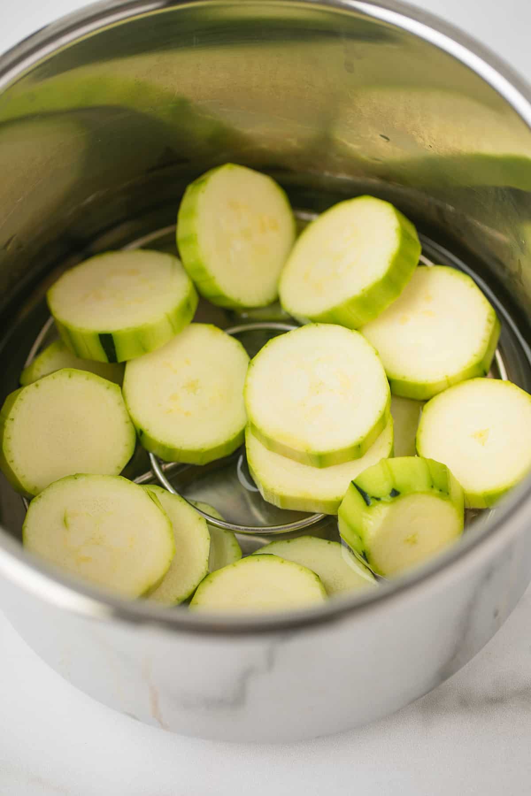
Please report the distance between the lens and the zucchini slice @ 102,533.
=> 16.7 inches
